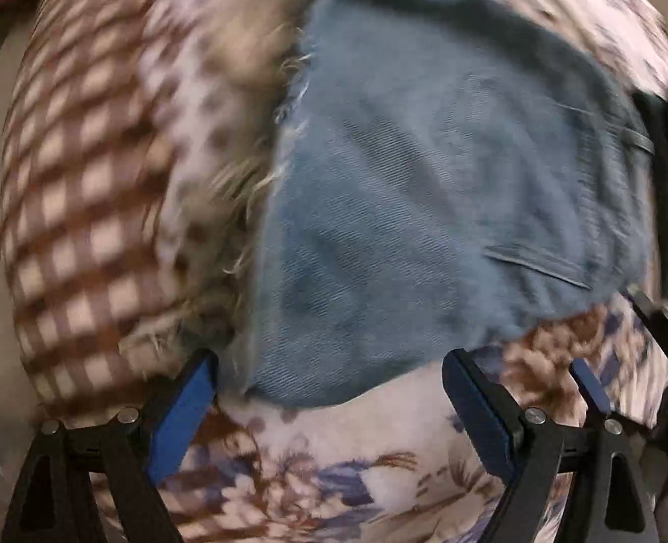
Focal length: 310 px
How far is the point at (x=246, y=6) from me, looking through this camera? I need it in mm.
132 millimeters
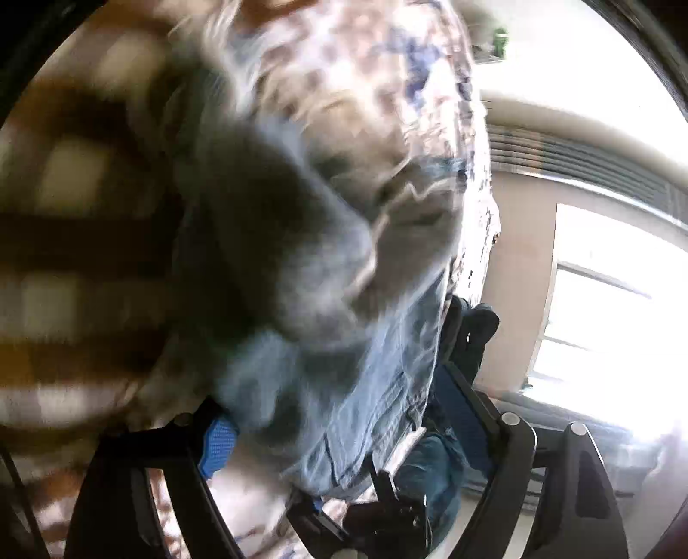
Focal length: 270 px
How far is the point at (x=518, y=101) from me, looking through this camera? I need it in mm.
1221 millimeters
